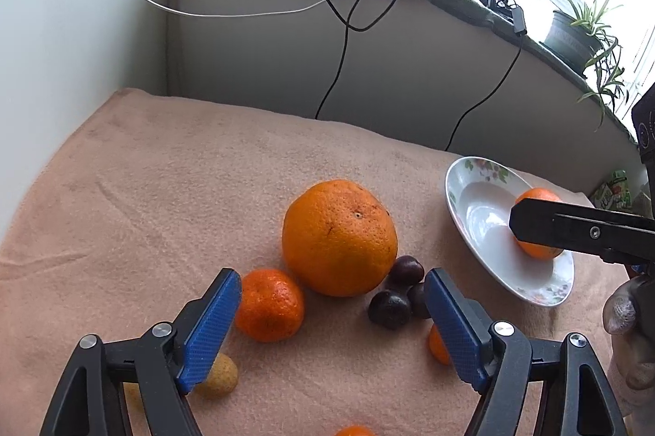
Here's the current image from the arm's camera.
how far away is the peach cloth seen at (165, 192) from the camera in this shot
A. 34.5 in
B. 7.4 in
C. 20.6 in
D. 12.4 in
B.
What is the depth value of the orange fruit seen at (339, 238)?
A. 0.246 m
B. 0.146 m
B.
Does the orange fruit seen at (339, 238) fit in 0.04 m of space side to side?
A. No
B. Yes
A.
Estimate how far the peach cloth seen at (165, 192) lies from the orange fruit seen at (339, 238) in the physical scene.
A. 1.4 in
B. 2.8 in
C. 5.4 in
C.
